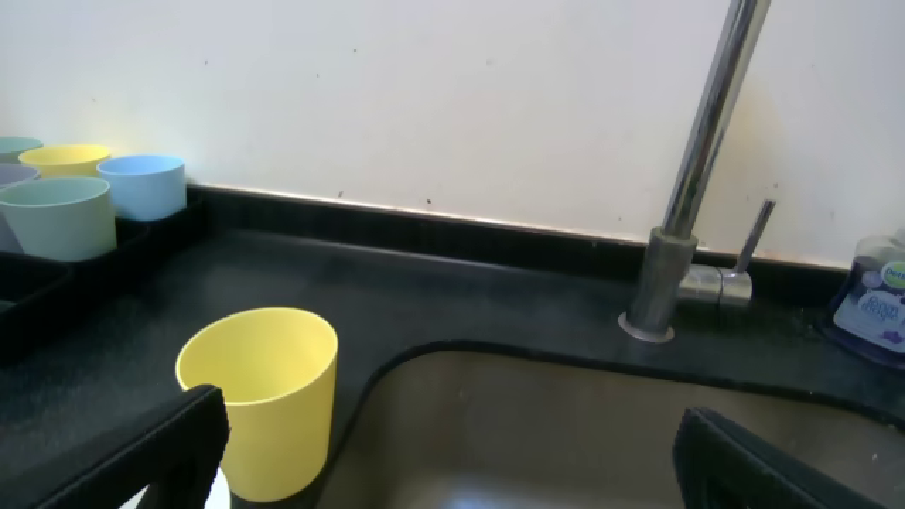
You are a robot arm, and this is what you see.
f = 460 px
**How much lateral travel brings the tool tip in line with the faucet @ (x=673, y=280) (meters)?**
Right 0.155 meters.

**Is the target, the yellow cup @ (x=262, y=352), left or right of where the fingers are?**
Left.

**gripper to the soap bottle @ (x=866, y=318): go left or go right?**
Right.

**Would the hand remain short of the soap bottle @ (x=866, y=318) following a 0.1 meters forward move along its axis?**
Yes.

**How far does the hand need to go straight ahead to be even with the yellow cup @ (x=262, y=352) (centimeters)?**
Approximately 10.8 centimeters.

